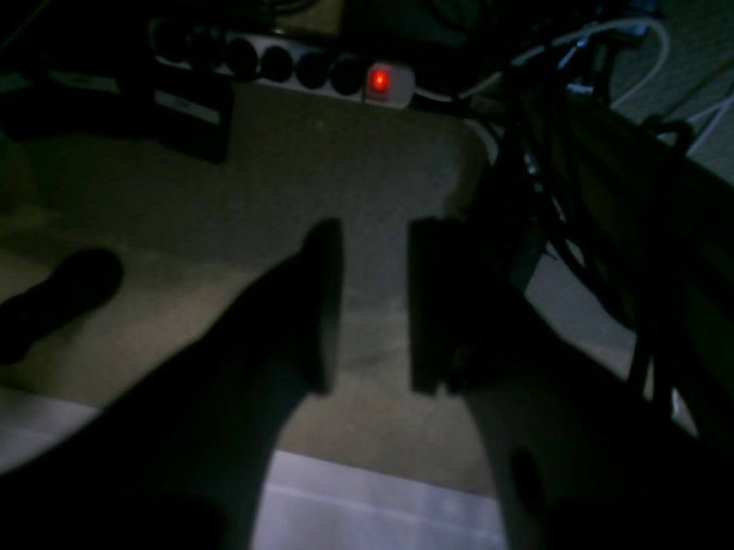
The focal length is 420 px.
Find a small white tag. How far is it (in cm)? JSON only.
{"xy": [166, 100], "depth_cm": 53.5}
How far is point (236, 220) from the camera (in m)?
0.646
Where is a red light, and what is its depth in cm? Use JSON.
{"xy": [380, 81], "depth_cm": 44.1}
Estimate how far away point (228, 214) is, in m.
0.642
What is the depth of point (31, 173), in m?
0.640
